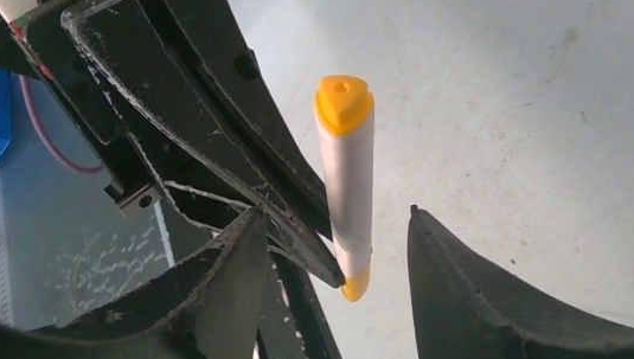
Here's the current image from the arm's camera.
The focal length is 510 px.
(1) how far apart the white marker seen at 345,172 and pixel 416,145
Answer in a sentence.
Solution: The distance of the white marker seen at 345,172 from pixel 416,145 is about 10.9 inches.
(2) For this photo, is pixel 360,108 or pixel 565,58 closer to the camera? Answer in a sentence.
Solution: Of pixel 360,108 and pixel 565,58, the one in front from the camera's view is pixel 360,108.
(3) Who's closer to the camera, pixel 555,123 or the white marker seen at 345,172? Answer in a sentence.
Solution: Comparing pixel 555,123 with the white marker seen at 345,172, the nearer to the camera is the white marker seen at 345,172.
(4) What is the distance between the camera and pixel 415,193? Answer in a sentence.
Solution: The camera depth at pixel 415,193 is 15.0 inches.
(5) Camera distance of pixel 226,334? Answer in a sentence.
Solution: Pixel 226,334 sits 3.8 inches from the camera.
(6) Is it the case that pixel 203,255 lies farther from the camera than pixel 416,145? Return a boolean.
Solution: False
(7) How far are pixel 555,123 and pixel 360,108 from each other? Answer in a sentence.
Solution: Between pixel 555,123 and pixel 360,108, the distance is 10.5 inches.
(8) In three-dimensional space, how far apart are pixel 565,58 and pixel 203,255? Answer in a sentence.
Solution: The Euclidean distance from pixel 565,58 to pixel 203,255 measures 12.0 inches.
